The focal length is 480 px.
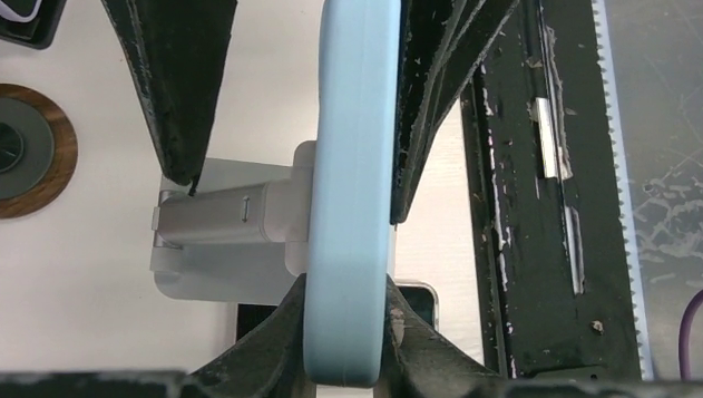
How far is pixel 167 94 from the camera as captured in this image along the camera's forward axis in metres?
0.13

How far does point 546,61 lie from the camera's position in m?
0.42

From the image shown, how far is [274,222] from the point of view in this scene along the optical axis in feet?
0.52

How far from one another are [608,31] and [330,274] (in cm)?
46.6

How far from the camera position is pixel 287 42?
15.08 inches

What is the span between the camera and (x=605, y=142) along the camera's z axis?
0.42m

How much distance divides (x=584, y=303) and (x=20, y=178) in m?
0.43

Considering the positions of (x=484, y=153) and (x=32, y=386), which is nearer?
(x=32, y=386)

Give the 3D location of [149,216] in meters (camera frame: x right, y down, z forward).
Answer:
(-0.144, 0.013, 0.342)

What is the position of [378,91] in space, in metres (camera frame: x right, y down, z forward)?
(0.004, -0.016, 0.075)

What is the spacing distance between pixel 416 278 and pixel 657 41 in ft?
1.04

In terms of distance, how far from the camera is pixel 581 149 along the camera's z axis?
1.351 ft

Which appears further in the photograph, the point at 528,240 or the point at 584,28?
the point at 584,28

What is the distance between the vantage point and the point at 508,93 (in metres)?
0.41

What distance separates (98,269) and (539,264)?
334mm

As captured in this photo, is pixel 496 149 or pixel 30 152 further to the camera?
pixel 496 149

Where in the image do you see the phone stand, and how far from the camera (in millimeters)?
[230, 217], 173 millimeters

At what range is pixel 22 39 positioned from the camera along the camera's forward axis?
33.6cm
